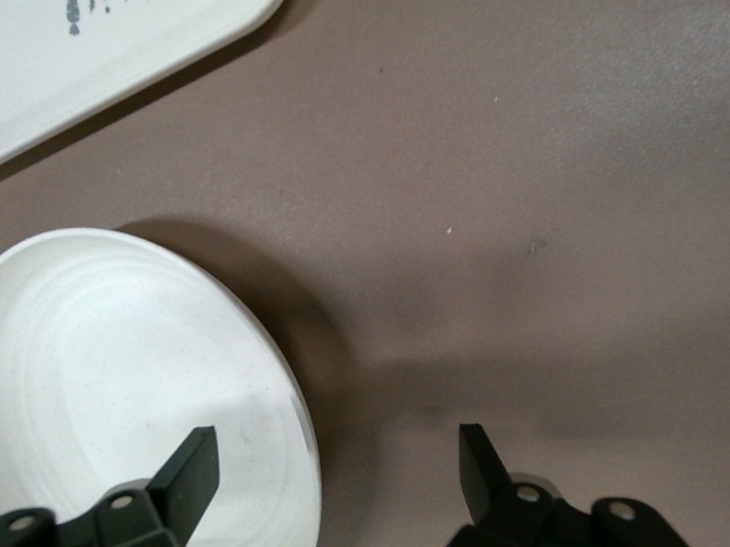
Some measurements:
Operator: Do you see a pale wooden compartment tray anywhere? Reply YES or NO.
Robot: NO
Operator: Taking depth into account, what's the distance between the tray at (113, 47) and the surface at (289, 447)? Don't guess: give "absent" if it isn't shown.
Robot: The direct distance between the tray at (113, 47) and the surface at (289, 447) works out to 179 millimetres.
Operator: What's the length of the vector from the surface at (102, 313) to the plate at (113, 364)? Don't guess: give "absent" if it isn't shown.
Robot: The distance from the surface at (102, 313) to the plate at (113, 364) is 25 millimetres.
